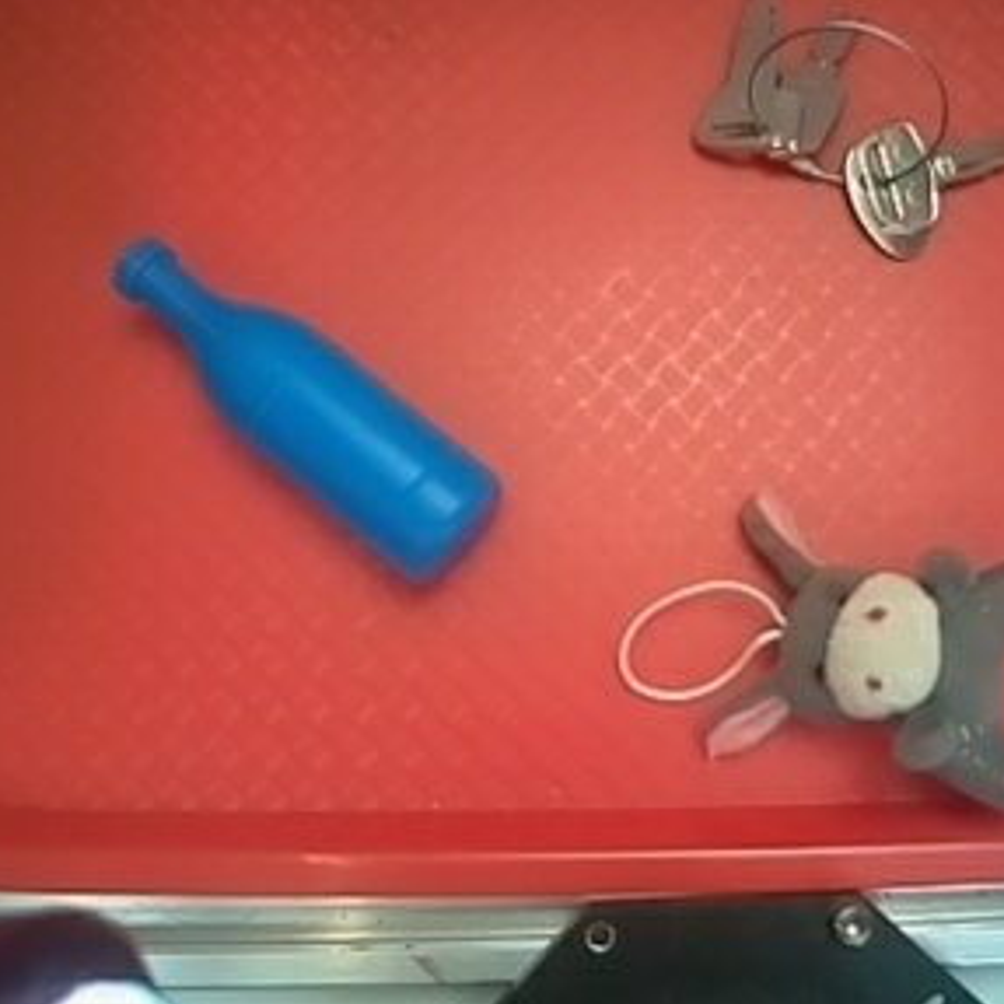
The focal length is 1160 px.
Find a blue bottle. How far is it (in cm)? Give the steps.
Location: (285, 386)
Edge pixels: (256, 447), (339, 351)
Apparent span = √((339 − 256)² + (447 − 351)²) = 127 px
Real span ≈ 3.0 cm
Depth = focal length × real span / apparent span = 1160 × 3.0 / 127 = 27.4 cm
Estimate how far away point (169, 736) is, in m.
0.28
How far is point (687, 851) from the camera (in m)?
0.26
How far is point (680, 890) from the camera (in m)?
0.26
